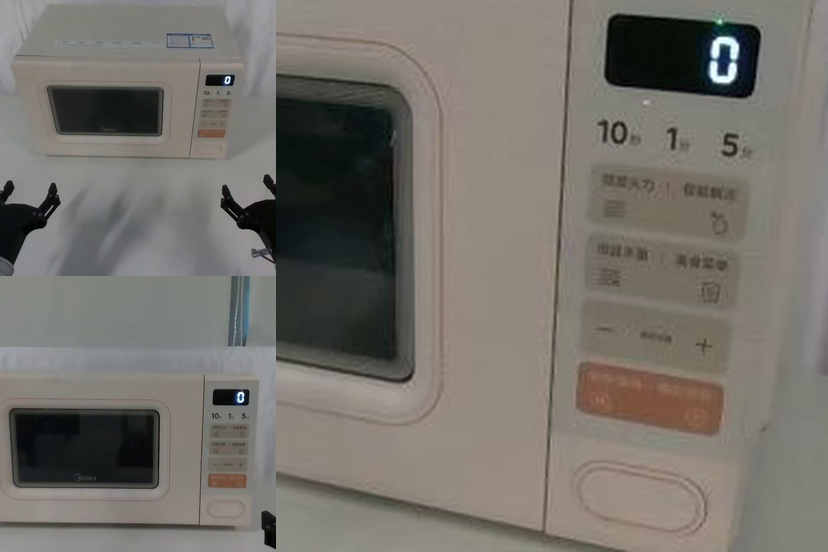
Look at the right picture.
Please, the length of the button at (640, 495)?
56 mm
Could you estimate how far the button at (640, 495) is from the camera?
357 mm
